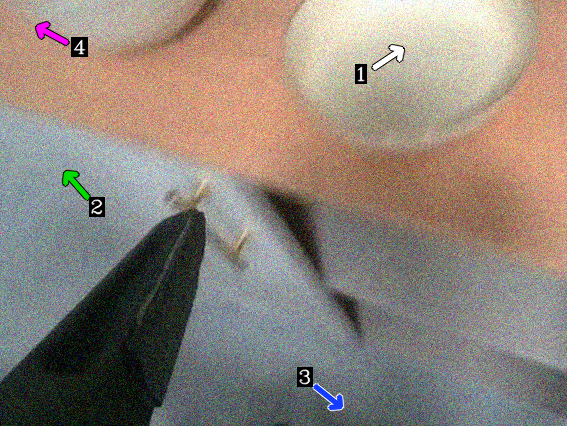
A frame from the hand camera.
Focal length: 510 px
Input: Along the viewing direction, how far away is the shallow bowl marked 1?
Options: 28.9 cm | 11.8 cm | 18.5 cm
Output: 28.9 cm
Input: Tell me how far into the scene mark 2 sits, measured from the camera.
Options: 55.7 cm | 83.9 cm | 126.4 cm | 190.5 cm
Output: 55.7 cm
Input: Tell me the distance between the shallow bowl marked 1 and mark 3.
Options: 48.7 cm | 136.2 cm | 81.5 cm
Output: 81.5 cm
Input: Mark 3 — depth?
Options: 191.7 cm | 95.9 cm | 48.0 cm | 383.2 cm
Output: 95.9 cm
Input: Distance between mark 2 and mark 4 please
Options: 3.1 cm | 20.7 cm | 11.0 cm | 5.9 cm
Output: 20.7 cm
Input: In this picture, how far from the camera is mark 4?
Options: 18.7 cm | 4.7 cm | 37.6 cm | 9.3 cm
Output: 37.6 cm
